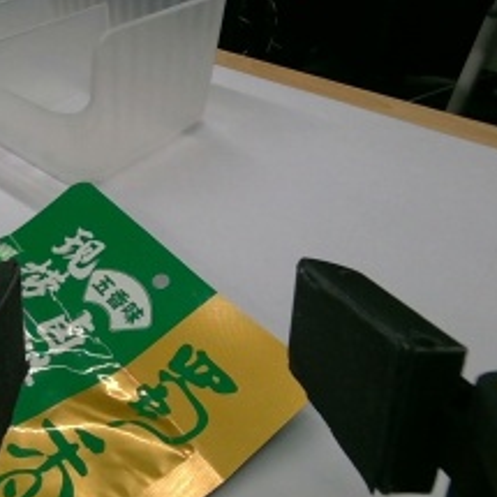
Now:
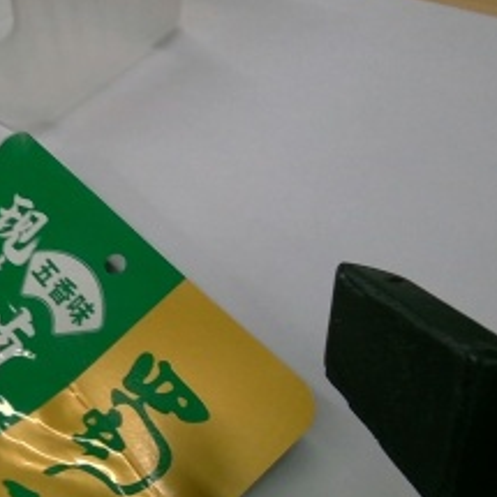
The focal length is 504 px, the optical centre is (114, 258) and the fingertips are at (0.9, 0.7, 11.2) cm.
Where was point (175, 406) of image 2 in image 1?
[210, 382]
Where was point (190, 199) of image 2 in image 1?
[215, 244]
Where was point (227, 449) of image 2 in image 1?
[251, 413]
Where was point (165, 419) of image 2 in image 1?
[202, 391]
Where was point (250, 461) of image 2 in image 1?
[268, 422]
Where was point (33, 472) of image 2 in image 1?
[99, 425]
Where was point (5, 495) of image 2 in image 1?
[77, 440]
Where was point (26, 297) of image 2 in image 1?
[87, 302]
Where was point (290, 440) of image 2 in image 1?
[296, 408]
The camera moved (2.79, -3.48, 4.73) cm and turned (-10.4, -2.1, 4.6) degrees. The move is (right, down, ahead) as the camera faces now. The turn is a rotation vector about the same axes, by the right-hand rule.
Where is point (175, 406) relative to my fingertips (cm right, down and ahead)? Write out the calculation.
Match in image 1: (210, 382)
Lens distortion: small
With the camera's turn undone = (210, 382) rotated by (10.4, 2.1, -4.6) degrees = (232, 280)
Parallax in y = 280 - 406 = -126 px
Pixels from centre = 280 - 258 = 22 px
Depth = (focal length * move down - pixels from centre * move ahead) / parallax = (504 * (-3.48) - 22 * 4.73) / (-126) = (-1753.92 - 104.06) / (-126) = -1857.98 / (-126) = 14.7 cm
Right of the camera = (x - centre x) * depth / focal length = (175 - 114) * 14.7 / 504 = 1.8 cm
Down from the camera = (y - centre y) * depth / focal length = (406 - 258) * 14.7 / 504 = 4.3 cm
Offset = (right, down, depth) - fingertips = (1.8, 4.3, 14.7) - (0.9, 0.7, 11.2) = (0.9, 3.6, 3.5) cm
Would the fingertips close on that exact spot? no
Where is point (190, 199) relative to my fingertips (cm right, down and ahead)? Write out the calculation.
Match in image 1: (215, 244)
Lens distortion: small
With the camera's turn undone = (215, 244) rotated by (10.4, 2.1, -4.6) degrees = (232, 141)
Parallax in y = 141 - 199 = -58 px
Pixels from centre = 141 - 258 = -117 px
Depth = (focal length * move down - pixels from centre * move ahead) / parallax = (504 * (-3.48) - (-117) * 4.73) / (-58) = (-1753.92 - (-553.41)) / (-58) = -1200.51 / (-58) = 20.7 cm
Right of the camera = (x - centre x) * depth / focal length = (190 - 114) * 20.7 / 504 = 3.1 cm
Down from the camera = (y - centre y) * depth / focal length = (199 - 258) * 20.7 / 504 = -2.4 cm
Offset = (right, down, depth) - fingertips = (3.1, -2.4, 20.7) - (0.9, 0.7, 11.2) = (2.2, -3.1, 9.5) cm
Would the fingertips close on that exact spot? no
